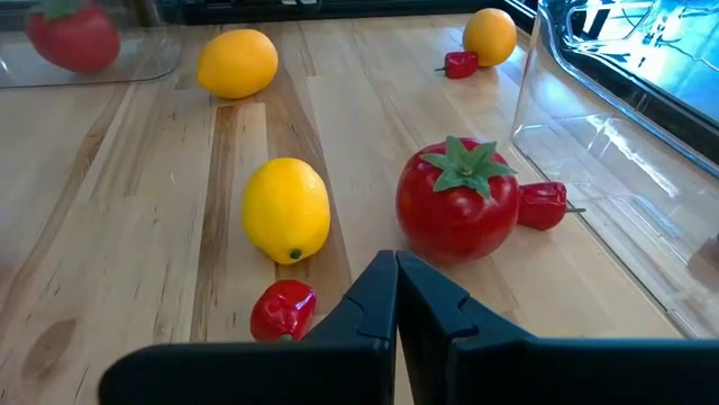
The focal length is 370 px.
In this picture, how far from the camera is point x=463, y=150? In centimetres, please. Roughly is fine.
20 centimetres

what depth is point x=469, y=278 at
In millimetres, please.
216 millimetres

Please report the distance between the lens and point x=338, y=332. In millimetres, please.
60 millimetres

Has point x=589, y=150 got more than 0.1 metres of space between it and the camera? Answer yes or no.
yes

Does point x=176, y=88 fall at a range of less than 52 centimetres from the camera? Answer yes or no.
yes

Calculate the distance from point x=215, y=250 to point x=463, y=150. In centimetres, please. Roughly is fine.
16 centimetres

